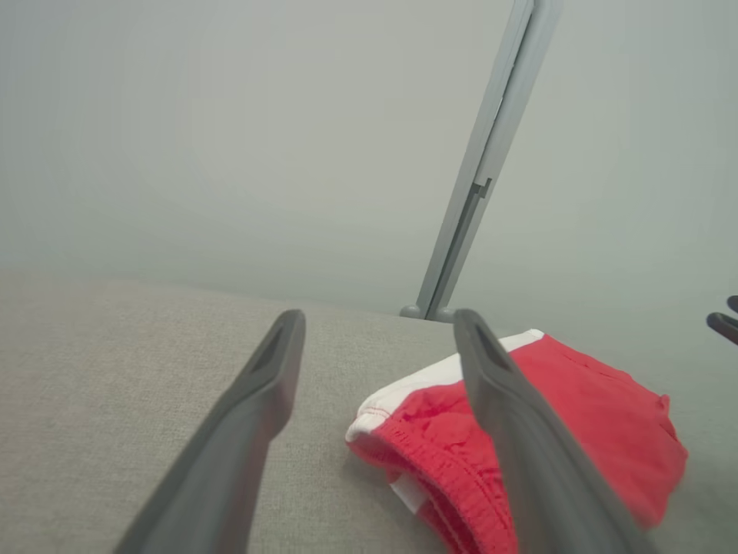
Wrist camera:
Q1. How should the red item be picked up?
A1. pinch a raised fold gently

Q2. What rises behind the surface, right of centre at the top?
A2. a grey metal post

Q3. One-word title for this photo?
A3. Laundry

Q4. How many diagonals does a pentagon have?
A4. five

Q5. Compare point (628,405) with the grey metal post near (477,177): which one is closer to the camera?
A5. Point (628,405), by the look of it.

